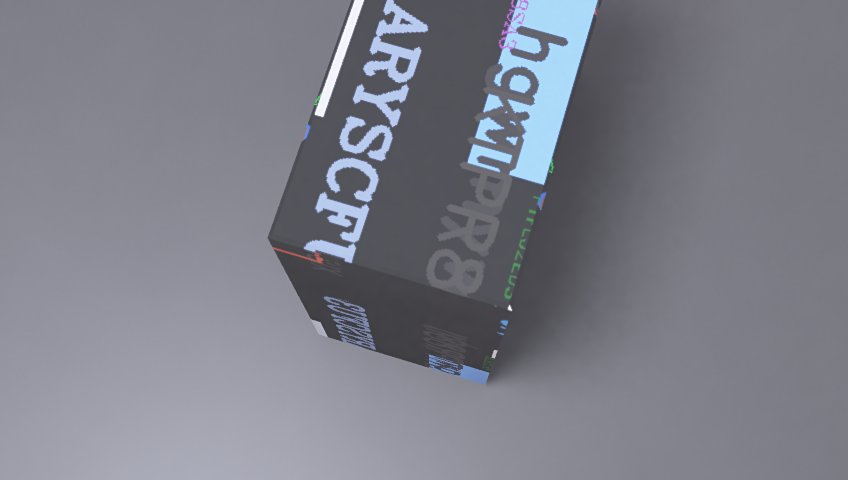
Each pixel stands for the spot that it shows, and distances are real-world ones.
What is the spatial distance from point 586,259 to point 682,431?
4.9cm

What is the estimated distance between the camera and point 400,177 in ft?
0.64

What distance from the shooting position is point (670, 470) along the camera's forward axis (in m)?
0.28

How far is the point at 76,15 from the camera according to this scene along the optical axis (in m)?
0.31

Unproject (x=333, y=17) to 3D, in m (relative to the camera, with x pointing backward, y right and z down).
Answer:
(-0.307, -0.025, -0.061)

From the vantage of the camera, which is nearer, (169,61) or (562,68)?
(562,68)

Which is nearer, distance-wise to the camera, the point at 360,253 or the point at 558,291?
the point at 360,253

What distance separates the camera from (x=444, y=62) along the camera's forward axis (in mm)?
201

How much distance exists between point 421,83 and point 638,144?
114mm

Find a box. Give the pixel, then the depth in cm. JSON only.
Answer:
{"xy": [429, 172], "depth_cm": 19.5}

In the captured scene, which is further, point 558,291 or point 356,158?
point 558,291

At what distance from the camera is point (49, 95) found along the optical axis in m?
0.30

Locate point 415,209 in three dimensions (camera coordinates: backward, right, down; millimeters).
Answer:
(-194, -1, -5)

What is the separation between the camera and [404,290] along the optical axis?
0.20 meters

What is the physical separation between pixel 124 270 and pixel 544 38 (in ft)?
0.46

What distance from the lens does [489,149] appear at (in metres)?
0.20

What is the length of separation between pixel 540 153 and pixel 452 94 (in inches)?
0.74

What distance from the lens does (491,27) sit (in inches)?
7.96
